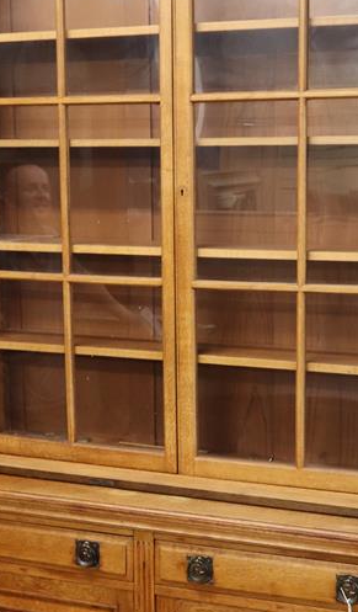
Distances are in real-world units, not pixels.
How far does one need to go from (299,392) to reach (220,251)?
35 cm

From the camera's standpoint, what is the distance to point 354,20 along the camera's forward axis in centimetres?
239

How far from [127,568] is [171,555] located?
0.37 ft

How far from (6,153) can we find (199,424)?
77cm

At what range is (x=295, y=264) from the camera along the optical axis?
250cm

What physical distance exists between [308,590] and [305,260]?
2.24ft

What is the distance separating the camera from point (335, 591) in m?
2.37

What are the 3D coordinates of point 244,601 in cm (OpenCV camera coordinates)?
(14, 62, 246)

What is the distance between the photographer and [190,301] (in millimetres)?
2579

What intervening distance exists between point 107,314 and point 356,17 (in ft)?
2.78

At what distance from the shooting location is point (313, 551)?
2380mm

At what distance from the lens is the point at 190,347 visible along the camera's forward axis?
259 centimetres

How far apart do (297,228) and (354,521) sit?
621 millimetres

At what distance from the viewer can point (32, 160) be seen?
2743 millimetres

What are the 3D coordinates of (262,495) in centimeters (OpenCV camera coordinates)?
(18, 40, 250)

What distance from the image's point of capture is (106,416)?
274 cm

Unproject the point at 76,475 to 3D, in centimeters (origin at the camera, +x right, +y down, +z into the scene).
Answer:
(-23, 39, 267)

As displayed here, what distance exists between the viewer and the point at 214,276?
258cm
